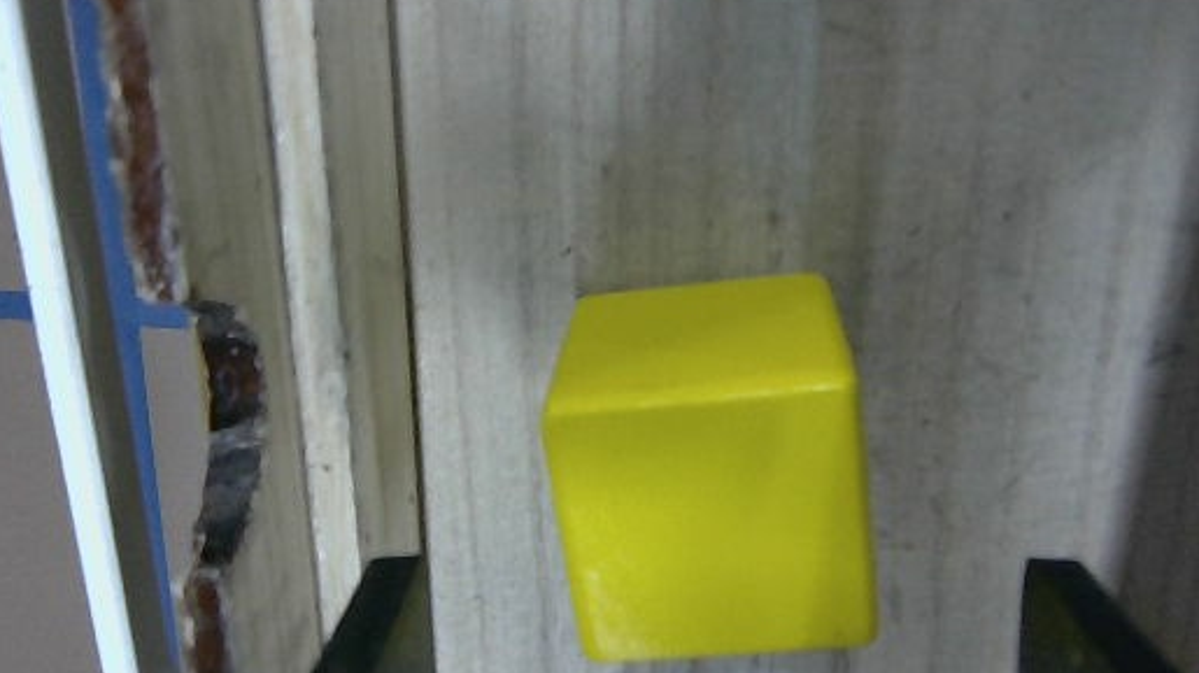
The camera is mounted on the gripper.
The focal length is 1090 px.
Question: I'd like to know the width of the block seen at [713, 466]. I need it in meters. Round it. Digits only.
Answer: 0.05

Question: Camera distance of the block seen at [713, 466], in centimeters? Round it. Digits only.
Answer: 17

